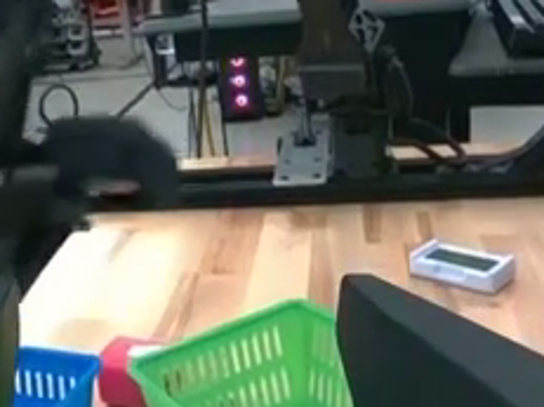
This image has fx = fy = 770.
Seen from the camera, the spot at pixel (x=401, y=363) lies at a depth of 9.4 cm.
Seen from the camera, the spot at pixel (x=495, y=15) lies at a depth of 118.5 cm.
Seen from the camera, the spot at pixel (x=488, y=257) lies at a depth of 57.5 cm.
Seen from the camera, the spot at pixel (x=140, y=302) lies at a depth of 56.7 cm.
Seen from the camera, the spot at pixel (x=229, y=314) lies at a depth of 54.6 cm.
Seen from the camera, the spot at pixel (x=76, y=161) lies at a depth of 27.8 cm.
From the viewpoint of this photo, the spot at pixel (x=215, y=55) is 111.7 cm away.
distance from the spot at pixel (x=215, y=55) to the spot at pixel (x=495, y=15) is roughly 41.2 cm
